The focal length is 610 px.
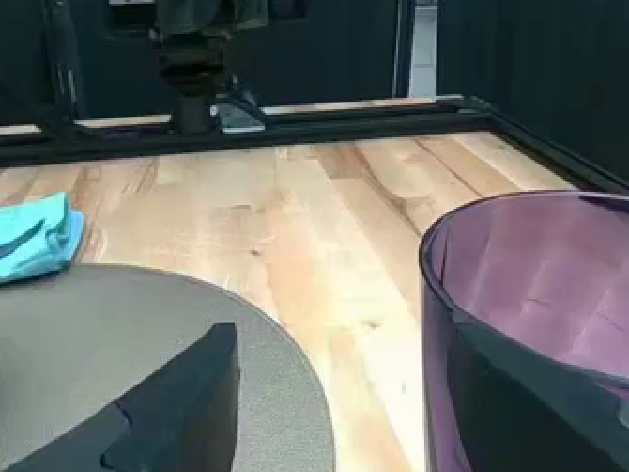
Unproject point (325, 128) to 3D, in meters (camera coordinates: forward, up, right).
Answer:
(0.758, 0.132, 0.013)

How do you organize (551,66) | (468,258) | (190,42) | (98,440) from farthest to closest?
(551,66)
(190,42)
(468,258)
(98,440)

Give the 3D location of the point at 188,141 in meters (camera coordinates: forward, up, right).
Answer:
(0.718, 0.111, -0.150)

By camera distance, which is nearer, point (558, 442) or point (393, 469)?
point (558, 442)

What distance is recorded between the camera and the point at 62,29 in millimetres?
1392

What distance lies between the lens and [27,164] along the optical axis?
27.36 inches

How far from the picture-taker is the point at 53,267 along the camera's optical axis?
454mm

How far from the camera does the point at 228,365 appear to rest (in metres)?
0.088

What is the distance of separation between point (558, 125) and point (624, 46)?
0.856 ft

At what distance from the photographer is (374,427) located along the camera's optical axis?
0.317 meters

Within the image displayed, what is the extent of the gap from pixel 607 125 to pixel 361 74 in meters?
0.744

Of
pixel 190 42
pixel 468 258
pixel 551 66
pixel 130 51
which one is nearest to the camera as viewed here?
pixel 468 258

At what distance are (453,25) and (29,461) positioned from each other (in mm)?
1669

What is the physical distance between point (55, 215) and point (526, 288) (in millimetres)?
427

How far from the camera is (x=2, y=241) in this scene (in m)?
0.473

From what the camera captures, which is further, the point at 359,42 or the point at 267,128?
the point at 359,42

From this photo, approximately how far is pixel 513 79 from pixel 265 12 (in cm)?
128.5

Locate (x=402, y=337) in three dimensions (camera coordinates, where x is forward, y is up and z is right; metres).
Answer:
(0.388, -0.064, 0.055)

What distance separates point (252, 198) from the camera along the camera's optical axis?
595 mm

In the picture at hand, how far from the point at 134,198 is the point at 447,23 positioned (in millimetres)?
1218

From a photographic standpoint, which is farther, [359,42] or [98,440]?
[359,42]

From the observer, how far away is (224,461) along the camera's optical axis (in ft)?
0.290

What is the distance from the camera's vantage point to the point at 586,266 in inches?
7.05
